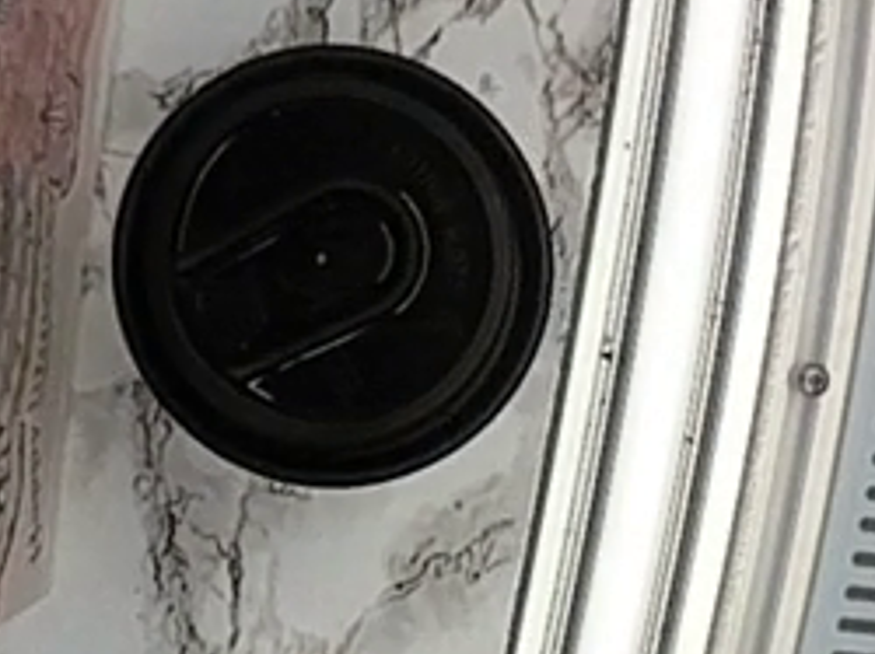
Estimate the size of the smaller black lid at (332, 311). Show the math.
Real size ≈ 8.5 cm
Edge pixels: (332, 50), (332, 484)
Apparent size = 484 - 50 = 434 px
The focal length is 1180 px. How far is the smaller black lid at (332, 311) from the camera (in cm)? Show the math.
Distance = focal length × real size / apparent size = 1180 × 8.5 / 434 = 23.1 cm
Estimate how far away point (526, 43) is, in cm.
35.1
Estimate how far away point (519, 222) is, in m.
0.232
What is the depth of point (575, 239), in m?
0.345
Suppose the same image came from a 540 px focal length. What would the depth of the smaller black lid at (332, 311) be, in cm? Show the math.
Distance = focal length × real size / apparent size = 540 × 8.5 / 434 = 10.6 cm
